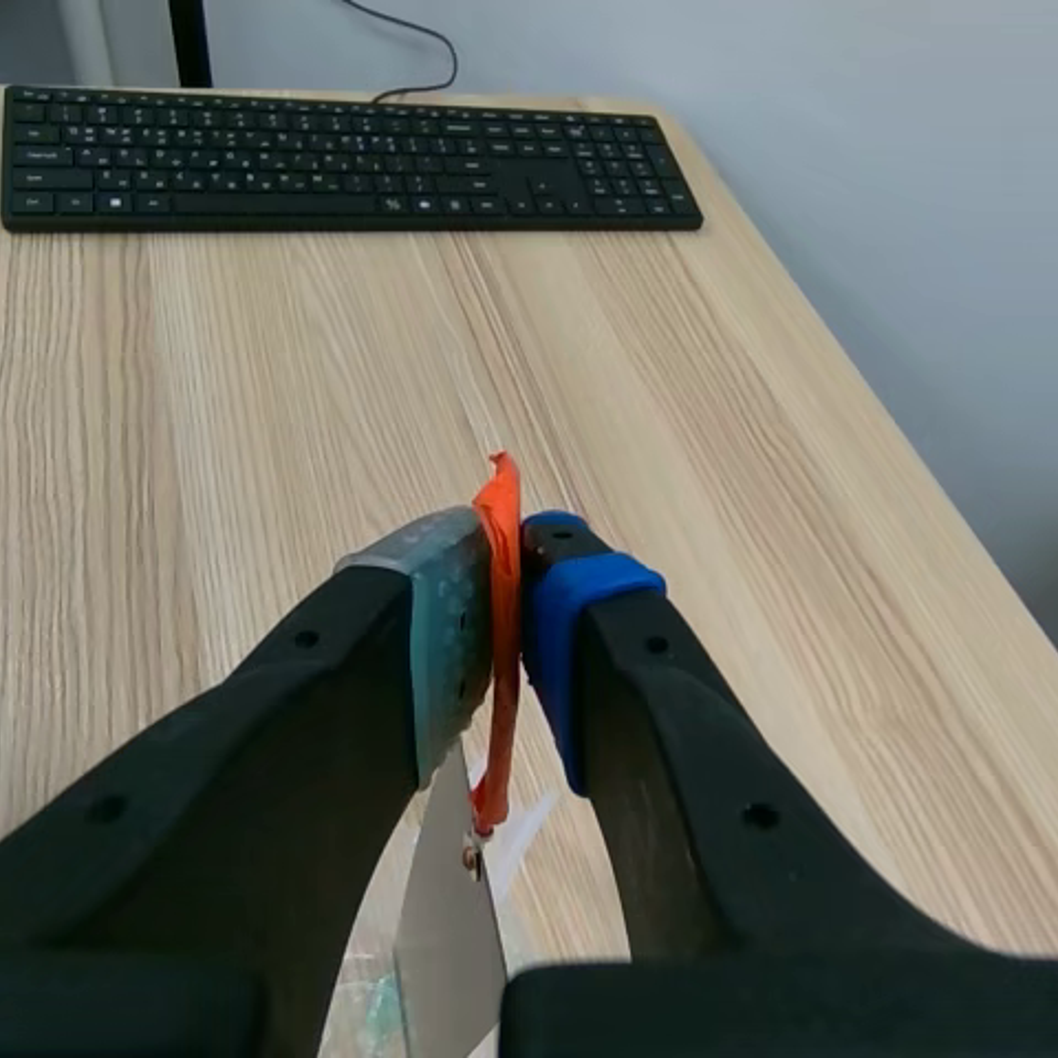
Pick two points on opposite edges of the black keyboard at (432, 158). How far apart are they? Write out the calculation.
True span ≈ 40.7 cm
Opposite edges: (3, 158), (673, 158)
Span in pixels = 673 − 3 = 670 px
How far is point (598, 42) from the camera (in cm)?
65.9
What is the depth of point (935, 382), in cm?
75.2
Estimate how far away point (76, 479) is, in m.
0.373
